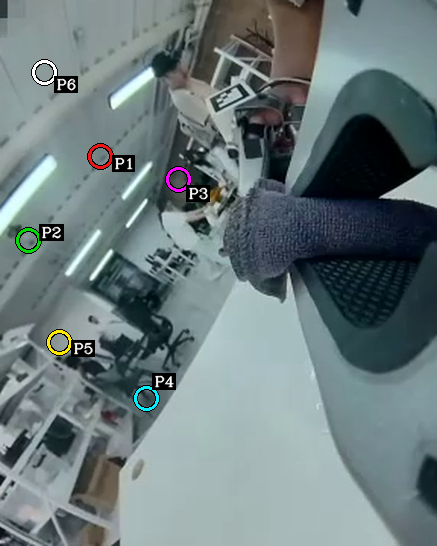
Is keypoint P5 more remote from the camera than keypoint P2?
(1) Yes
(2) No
1
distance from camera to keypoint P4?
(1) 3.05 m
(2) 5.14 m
1
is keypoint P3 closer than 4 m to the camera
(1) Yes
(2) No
2
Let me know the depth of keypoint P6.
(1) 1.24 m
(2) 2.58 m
1
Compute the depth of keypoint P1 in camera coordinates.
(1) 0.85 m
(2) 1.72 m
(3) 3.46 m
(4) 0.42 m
3
